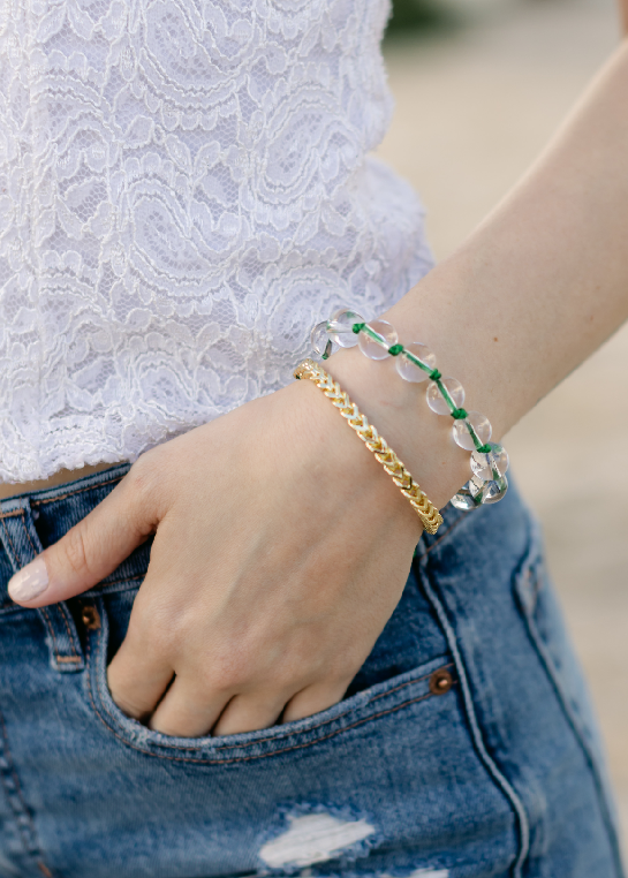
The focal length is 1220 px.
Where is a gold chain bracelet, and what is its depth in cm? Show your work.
Position in the image: (372, 443)
Edge pixels: (305, 360), (439, 525)
Apparent size = √((439 − 305)² + (525 − 360)²) = 213 px
Actual size ≈ 6.2 cm
Depth = focal length × actual size / apparent size = 1220 × 6.2 / 213 = 35.5 cm
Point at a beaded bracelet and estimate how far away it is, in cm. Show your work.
Position in the image: (438, 398)
Edge pixels: (341, 308), (507, 487)
Apparent size = √((507 − 341)² + (487 − 308)²) = 244 px
Actual size ≈ 7.2 cm
Depth = focal length × actual size / apparent size = 1220 × 7.2 / 244 = 36.0 cm
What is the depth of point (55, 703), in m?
0.406
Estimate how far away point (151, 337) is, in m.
0.377
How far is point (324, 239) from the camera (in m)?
0.386
